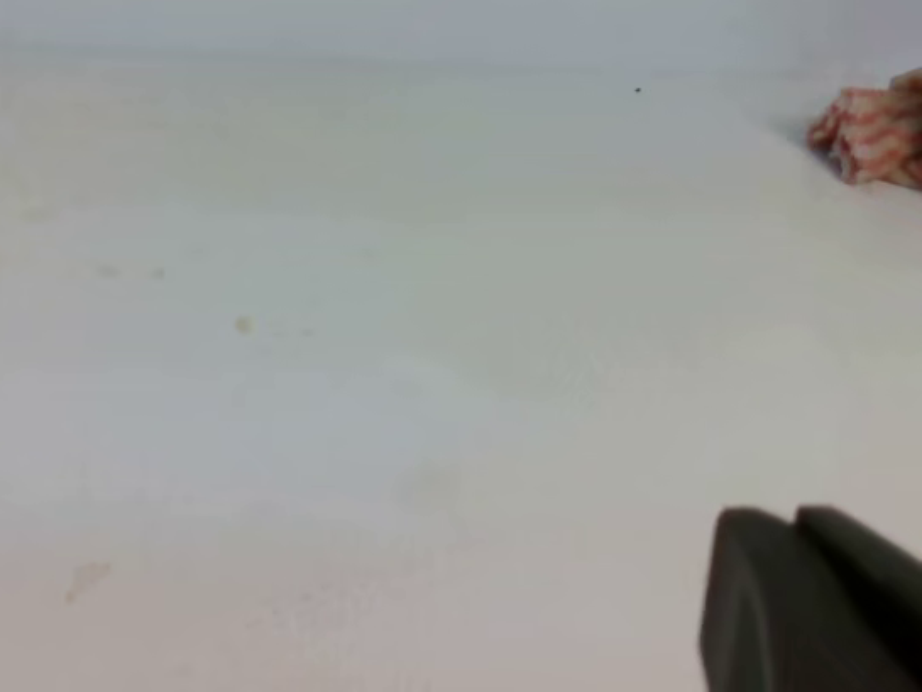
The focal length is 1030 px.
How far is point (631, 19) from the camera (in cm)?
55.1
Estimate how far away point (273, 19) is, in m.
0.552
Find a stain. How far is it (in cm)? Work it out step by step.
Position in the image: (88, 574)
Edges: (68, 590), (108, 562)
Apparent size = √((108 - 68)² + (590 - 562)²) = 49 px
Actual size ≈ 1.3 cm
Depth = focal length × actual size / apparent size = 1030 × 1.3 / 49 = 27.3 cm
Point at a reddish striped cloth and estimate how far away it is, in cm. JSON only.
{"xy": [867, 132], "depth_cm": 44.7}
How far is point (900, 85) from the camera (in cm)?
45.7
